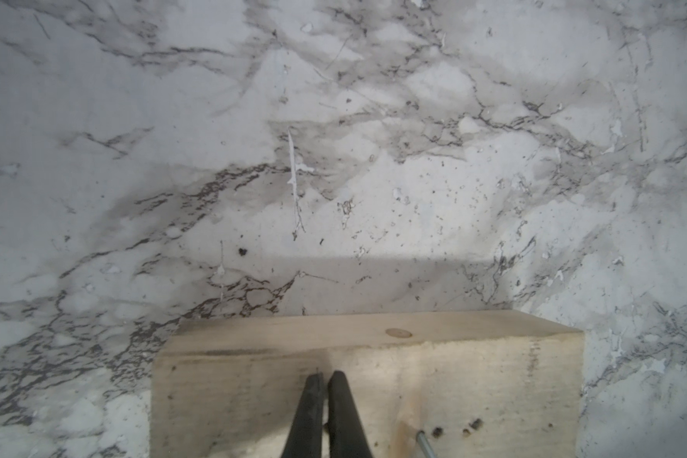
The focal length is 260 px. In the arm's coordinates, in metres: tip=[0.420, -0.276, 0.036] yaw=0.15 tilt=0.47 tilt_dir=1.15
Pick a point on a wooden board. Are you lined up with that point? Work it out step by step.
Wooden board: pixel (490, 367)
Where the gripper would land: (305, 347)
Gap right in the picture ≈ 0.063 m
Gap up in the picture ≈ 0.003 m
Picture right, in the arm's axes = (cos(yaw), sin(yaw)) = (cos(0.15), sin(0.15)) = (0.989, 0.149)
Picture up, in the arm's axes = (-sin(yaw), cos(yaw)) = (-0.149, 0.989)
Move = gap right * picture right + gap up * picture up = 0.063 * (0.989, 0.149) + 0.003 * (-0.149, 0.989) = (0.062, 0.012) m
Goal = tip + move = (0.420, -0.276) + (0.062, 0.012) = (0.482, -0.264) m
Distance to move = sqrt(0.062^2 + 0.012^2) = 0.063 m
Lined up (within 0.02 m)? 0.063 >= 0.02, so no
